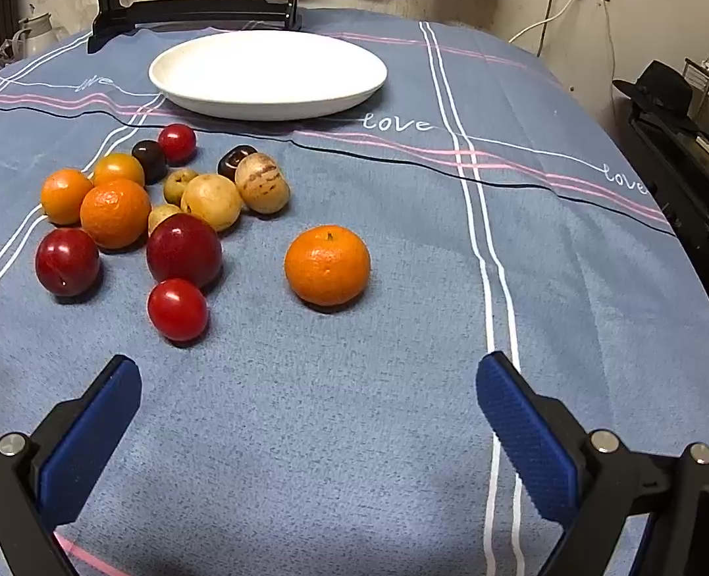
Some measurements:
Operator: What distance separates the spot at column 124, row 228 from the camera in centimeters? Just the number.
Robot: 20.3
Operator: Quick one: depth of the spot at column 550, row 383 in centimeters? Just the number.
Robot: 19.2
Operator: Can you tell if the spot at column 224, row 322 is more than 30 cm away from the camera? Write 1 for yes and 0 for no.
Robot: 0
